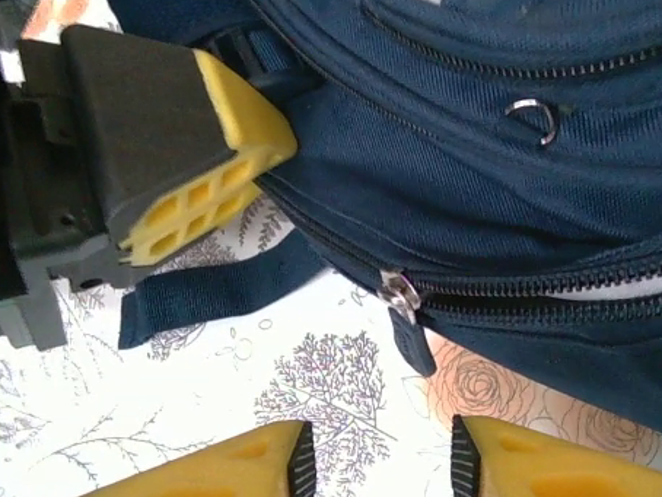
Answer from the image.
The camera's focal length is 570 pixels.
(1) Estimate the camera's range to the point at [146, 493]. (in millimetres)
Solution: 70 millimetres
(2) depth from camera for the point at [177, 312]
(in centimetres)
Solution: 24.4 centimetres
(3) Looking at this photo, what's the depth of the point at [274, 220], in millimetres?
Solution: 249 millimetres
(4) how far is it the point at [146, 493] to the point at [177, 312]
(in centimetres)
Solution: 17.9 centimetres
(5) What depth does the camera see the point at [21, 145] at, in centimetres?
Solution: 14.3 centimetres
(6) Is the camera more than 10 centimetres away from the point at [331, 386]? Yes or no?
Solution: Yes
